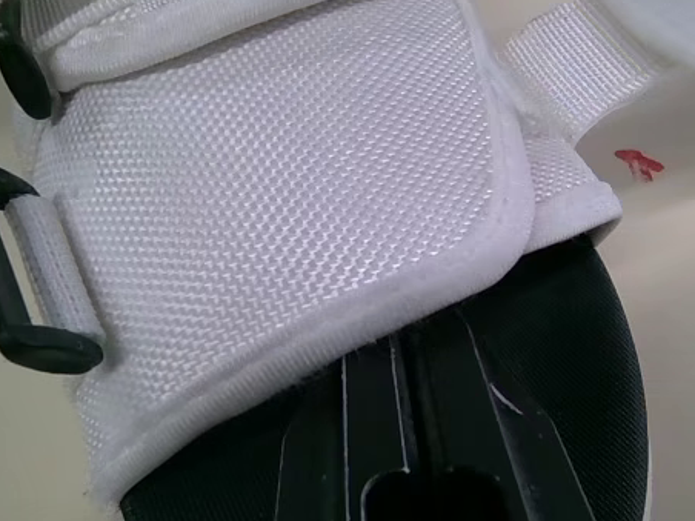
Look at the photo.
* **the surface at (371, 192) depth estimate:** 8.7 cm.
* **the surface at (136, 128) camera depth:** 10.0 cm.
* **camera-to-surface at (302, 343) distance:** 7.8 cm.
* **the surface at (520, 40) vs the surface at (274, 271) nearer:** The surface at (274, 271).
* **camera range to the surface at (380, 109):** 9.6 cm.
